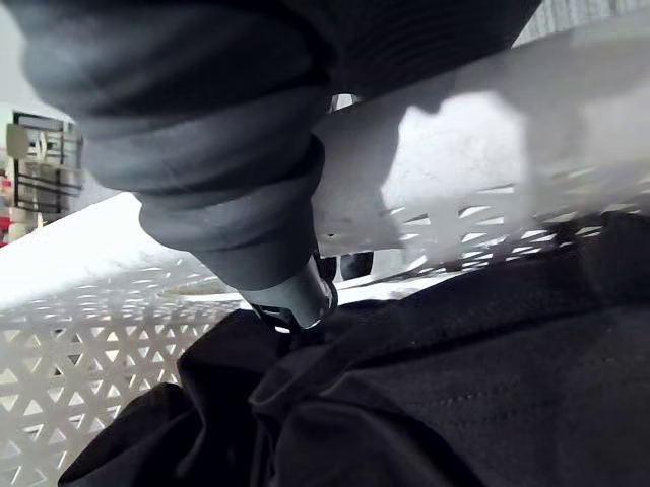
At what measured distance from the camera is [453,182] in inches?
2.59

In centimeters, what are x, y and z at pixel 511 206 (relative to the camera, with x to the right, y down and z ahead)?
(4.9, -1.2, 7.8)

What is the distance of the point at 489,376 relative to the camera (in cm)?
9.6

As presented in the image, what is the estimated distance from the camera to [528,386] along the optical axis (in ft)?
0.298

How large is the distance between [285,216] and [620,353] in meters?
0.100

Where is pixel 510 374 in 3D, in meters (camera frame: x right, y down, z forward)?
(0.059, 0.036, 0.094)

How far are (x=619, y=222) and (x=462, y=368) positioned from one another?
0.069 metres

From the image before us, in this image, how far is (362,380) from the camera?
114mm

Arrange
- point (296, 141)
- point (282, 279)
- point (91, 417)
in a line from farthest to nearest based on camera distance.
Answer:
point (91, 417)
point (282, 279)
point (296, 141)

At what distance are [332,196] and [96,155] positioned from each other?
0.045m

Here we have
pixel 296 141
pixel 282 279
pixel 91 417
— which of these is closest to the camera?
pixel 296 141

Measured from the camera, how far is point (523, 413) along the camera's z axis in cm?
8.8

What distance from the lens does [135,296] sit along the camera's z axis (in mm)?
147

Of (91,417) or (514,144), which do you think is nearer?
(514,144)

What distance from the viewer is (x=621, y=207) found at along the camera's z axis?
0.087 m

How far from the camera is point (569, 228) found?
9.7cm

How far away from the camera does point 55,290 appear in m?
0.110

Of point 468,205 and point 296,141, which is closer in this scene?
point 296,141

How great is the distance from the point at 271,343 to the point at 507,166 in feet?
0.510

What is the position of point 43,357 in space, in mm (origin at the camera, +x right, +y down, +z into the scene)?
(-158, 59, 176)

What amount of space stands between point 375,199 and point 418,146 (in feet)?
0.049

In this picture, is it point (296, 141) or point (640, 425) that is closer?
point (296, 141)

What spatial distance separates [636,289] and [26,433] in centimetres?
28.1
